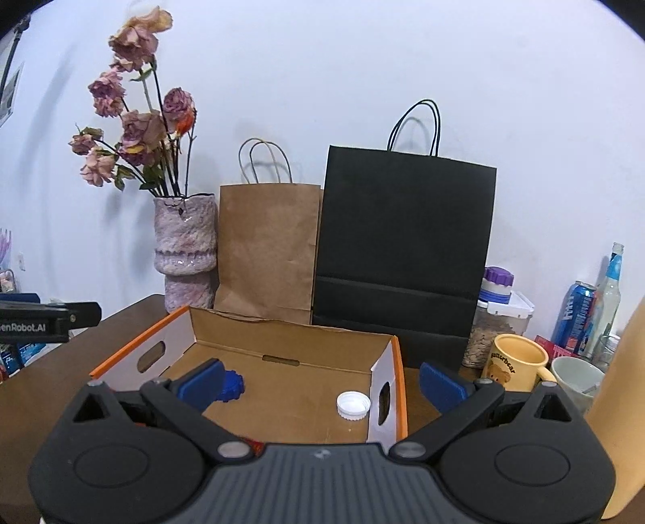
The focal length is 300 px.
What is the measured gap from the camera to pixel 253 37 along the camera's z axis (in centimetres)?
45.0

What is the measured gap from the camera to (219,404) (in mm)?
344

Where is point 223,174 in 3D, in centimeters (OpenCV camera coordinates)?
(-20.7, -24.1, 56.4)

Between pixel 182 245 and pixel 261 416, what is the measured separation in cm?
33.9

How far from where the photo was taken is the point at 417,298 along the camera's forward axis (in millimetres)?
434

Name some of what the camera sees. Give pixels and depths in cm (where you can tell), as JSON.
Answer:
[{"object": "grey cup", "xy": [576, 381]}, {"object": "yellow bear mug", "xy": [518, 364], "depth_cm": 34.1}, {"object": "blue cap", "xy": [234, 385], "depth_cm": 35.9}, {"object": "white bottle cap", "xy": [353, 405], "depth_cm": 34.6}]

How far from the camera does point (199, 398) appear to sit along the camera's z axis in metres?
0.10

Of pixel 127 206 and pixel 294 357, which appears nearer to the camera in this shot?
pixel 294 357

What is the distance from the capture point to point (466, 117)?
42.6 centimetres

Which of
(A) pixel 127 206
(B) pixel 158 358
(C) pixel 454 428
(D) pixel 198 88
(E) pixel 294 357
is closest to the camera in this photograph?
(C) pixel 454 428

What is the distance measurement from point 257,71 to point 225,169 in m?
0.22

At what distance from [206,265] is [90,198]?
55.8 cm

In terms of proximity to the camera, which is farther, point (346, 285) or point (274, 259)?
point (274, 259)

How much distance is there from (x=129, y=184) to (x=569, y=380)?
1.04 meters

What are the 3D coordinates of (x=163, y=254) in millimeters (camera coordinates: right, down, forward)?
(-302, -69, 504)

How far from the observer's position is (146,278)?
2.302 ft

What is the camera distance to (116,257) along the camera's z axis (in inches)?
28.06

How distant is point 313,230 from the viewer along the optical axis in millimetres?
502
